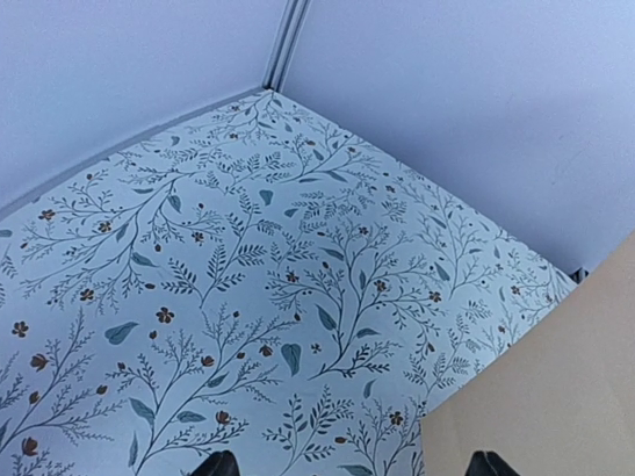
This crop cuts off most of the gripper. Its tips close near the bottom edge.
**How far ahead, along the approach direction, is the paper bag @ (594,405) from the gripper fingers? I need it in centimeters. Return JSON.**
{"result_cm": 7.4}

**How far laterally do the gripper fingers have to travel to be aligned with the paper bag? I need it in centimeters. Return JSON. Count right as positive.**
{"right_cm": 13.6}

